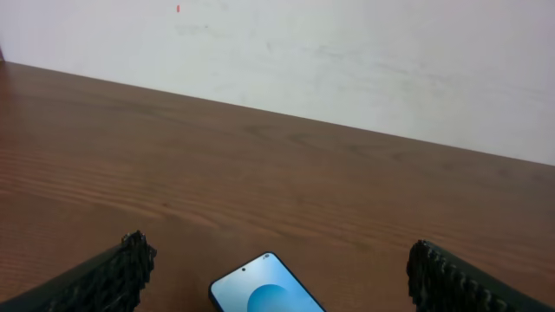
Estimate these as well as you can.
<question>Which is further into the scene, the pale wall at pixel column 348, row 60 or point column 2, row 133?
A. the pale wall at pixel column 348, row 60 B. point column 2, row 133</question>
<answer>A.</answer>
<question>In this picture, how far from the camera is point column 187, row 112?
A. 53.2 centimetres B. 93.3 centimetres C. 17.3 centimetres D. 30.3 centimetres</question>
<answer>A.</answer>
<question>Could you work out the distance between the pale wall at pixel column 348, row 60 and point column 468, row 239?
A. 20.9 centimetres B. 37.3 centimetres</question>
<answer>B.</answer>
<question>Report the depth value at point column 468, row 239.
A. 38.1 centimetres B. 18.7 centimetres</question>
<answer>A.</answer>
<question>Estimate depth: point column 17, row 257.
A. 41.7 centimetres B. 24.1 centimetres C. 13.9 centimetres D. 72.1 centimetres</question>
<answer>B.</answer>
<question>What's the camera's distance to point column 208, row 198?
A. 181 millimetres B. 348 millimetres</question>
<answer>B.</answer>
